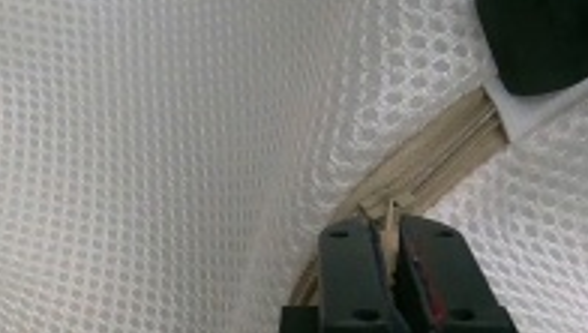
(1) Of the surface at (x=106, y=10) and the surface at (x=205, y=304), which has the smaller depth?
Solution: The surface at (x=205, y=304).
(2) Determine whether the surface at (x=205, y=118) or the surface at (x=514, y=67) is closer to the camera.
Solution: The surface at (x=514, y=67).
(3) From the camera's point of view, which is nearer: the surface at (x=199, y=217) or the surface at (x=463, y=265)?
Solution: The surface at (x=463, y=265).
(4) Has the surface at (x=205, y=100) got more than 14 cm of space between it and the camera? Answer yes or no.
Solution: Yes.
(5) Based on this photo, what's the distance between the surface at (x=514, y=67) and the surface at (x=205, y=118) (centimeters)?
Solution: 9.1 cm.
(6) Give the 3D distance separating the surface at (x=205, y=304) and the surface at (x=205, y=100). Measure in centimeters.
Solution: 5.9 cm.
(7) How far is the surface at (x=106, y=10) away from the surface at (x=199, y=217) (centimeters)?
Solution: 7.2 cm.
